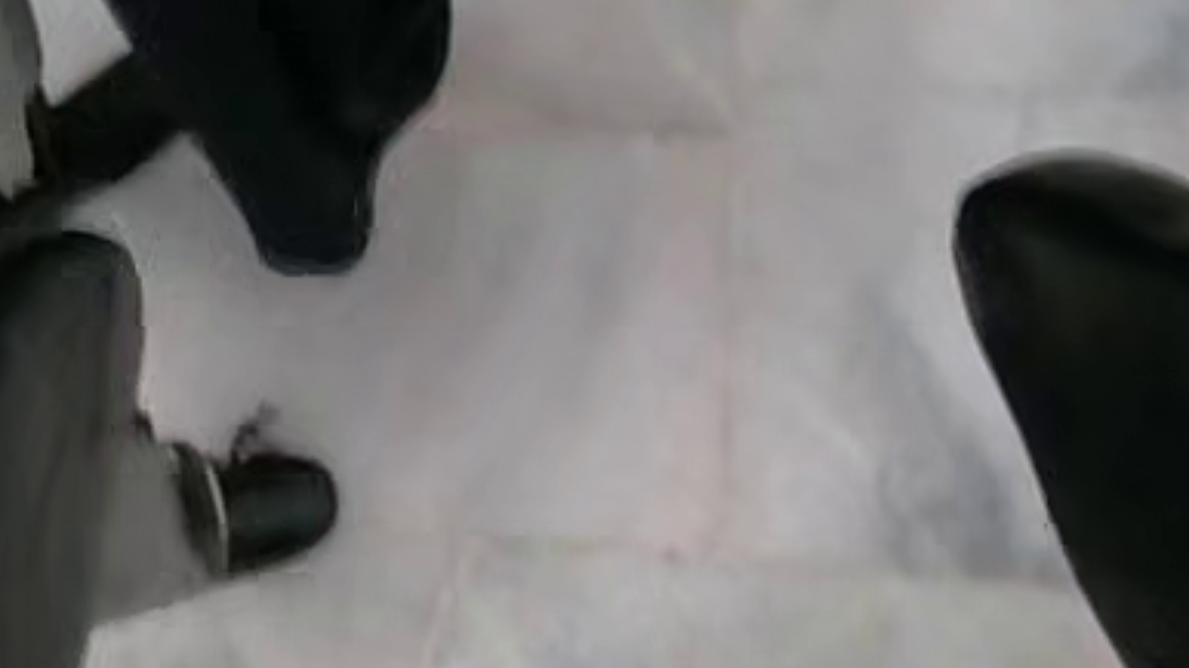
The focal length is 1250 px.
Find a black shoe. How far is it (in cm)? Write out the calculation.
Location: (260, 509)
Opposite edges: (255, 454), (255, 571)
Span in pixels = 571 - 454 = 117 px
Real span ≈ 6.7 cm
Distance = focal length × real span / span in pixels = 1250 × 6.7 / 117 = 71.6 cm
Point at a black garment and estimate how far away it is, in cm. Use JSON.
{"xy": [1122, 278], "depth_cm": 7.9}
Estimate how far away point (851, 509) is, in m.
0.755
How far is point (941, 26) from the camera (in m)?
0.831
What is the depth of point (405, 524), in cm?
77.0
